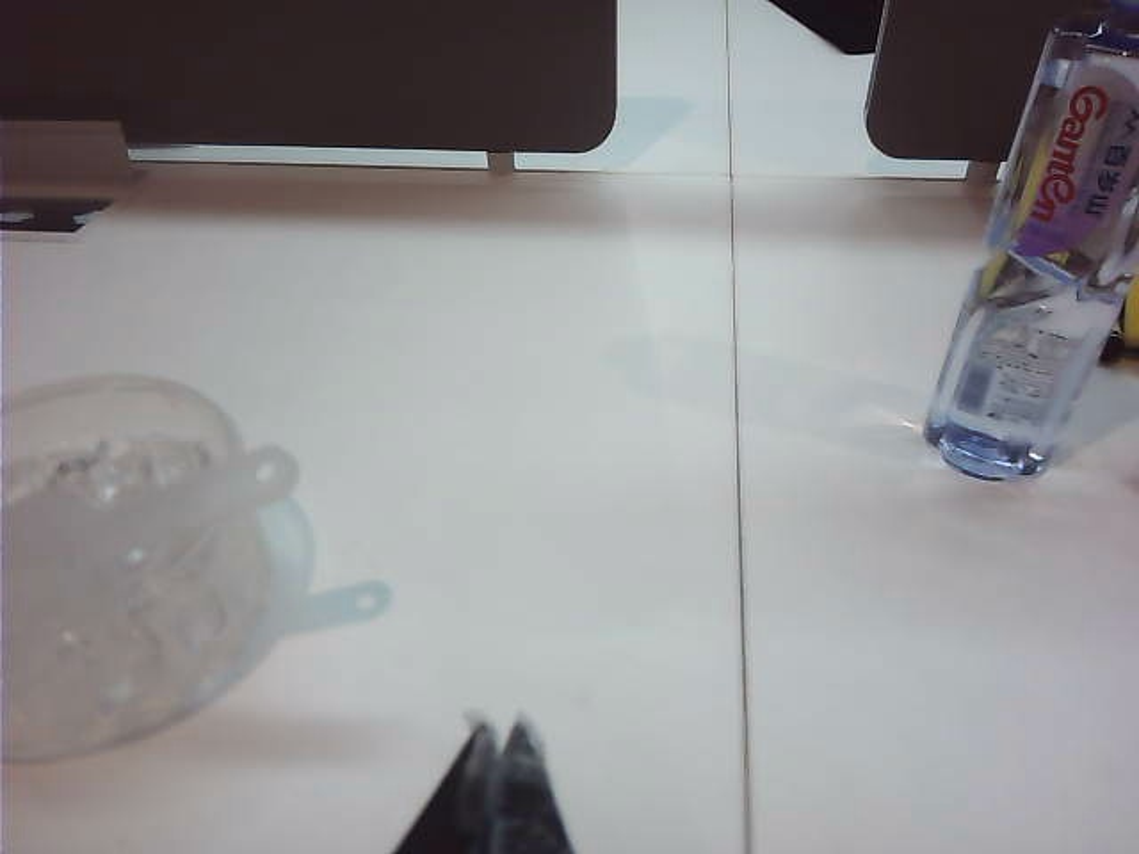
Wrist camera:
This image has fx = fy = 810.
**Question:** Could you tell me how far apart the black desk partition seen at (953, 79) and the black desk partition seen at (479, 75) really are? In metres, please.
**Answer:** 0.361

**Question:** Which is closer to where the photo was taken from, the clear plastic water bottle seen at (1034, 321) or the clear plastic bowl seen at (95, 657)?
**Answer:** clear plastic bowl

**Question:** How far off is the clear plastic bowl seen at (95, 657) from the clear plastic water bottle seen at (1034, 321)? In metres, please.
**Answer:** 0.406

